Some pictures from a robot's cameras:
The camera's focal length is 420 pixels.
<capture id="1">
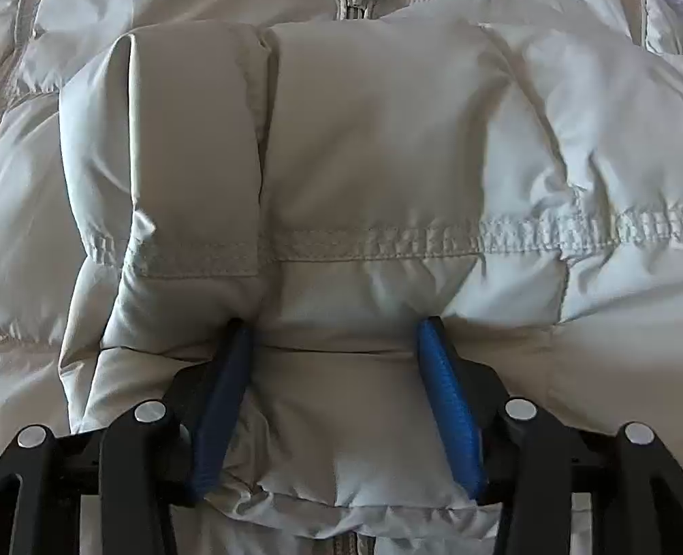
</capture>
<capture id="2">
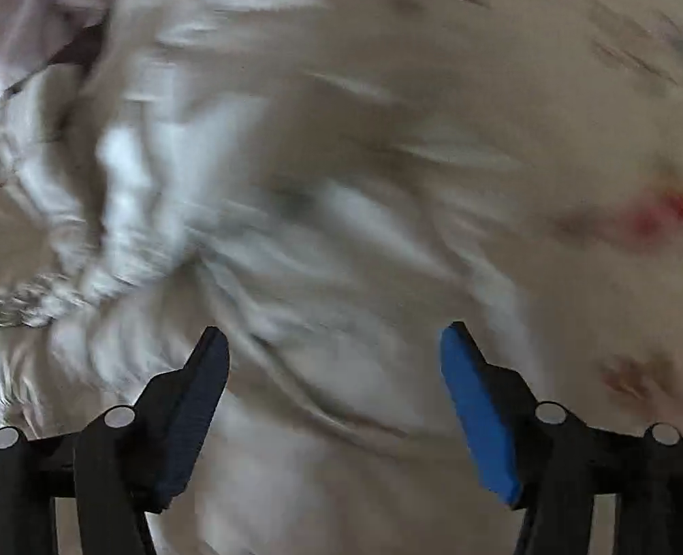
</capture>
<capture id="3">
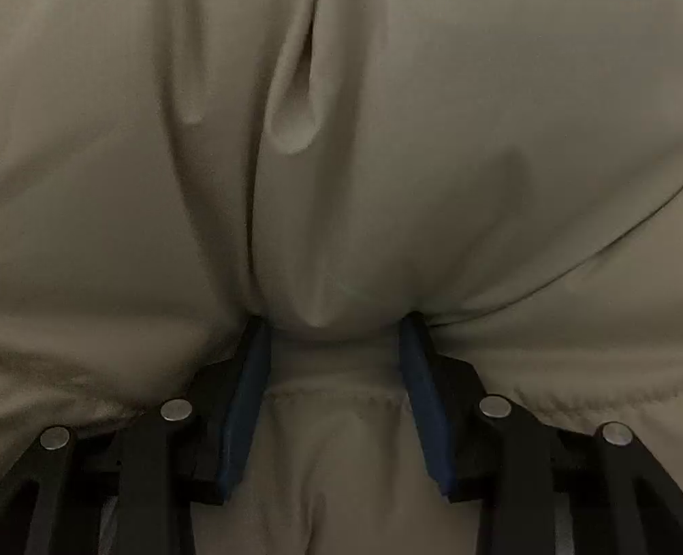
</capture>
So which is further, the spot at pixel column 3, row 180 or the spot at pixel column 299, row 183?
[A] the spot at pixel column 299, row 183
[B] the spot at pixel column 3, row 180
A
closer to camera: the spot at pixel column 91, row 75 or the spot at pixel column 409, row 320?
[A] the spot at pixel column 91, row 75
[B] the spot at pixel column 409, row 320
A
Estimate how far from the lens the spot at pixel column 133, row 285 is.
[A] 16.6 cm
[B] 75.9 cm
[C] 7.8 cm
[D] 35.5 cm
C
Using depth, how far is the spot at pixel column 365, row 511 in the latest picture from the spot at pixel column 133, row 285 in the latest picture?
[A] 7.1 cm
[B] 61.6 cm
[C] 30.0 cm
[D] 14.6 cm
A
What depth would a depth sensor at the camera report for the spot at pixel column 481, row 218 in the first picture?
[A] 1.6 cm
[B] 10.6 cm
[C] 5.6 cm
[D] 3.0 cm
B
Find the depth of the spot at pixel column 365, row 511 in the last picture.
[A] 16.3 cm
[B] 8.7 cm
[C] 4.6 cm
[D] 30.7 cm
B
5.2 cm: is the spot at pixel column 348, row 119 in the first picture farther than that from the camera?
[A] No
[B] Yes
B
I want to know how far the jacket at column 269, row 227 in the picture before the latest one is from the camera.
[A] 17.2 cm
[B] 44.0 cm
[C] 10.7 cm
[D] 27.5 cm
A
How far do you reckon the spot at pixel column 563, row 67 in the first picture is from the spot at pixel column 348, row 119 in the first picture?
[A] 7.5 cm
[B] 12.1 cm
A
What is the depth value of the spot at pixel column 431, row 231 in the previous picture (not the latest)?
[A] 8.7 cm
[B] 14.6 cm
B
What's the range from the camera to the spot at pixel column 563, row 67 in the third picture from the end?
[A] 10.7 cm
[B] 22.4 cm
A
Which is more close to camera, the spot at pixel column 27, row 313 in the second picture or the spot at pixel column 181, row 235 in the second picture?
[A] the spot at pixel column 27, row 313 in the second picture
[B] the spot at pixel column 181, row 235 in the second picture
B
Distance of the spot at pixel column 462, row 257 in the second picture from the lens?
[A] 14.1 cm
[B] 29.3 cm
A
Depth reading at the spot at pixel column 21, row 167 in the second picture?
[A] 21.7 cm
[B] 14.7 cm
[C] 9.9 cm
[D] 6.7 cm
A
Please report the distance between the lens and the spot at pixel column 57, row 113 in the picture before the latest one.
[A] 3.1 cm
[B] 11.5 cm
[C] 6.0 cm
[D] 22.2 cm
D
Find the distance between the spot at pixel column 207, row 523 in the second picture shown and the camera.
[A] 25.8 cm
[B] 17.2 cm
B
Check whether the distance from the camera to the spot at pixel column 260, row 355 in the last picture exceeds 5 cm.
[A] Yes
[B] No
A
